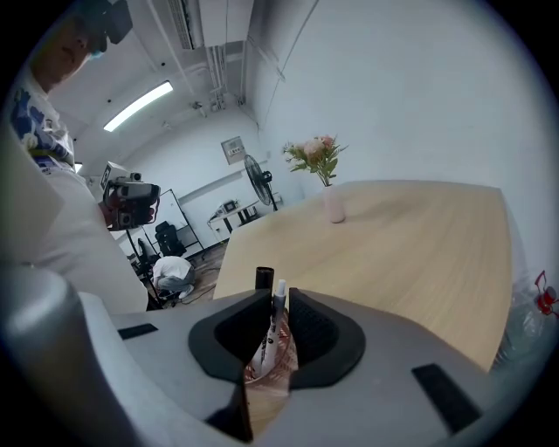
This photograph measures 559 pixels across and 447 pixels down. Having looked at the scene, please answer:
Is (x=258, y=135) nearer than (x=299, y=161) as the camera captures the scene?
No

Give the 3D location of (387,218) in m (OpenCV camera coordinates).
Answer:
(0.314, -0.015, 0.333)

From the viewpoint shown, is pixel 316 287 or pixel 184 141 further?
pixel 184 141

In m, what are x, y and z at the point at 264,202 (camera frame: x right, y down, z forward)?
(-0.247, -0.292, 1.848)

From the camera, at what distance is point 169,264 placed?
132.8cm

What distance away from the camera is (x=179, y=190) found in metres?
2.386

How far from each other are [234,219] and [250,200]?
55.2 centimetres

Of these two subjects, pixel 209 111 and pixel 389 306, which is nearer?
pixel 389 306

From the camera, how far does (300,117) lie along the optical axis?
1.150m

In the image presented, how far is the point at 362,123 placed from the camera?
64.8cm

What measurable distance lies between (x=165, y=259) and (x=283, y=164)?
89.35 inches

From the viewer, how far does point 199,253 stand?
2.824 metres

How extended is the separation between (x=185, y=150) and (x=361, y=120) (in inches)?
121.42

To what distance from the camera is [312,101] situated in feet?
2.953

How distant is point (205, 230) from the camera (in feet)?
9.177

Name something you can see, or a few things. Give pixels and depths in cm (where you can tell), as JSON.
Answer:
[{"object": "pen holder", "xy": [272, 360]}, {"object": "white pen", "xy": [278, 297], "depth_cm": 10.3}, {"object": "black pen", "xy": [263, 278], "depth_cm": 12.1}]

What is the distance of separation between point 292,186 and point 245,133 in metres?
1.566

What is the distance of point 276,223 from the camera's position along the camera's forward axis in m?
0.664
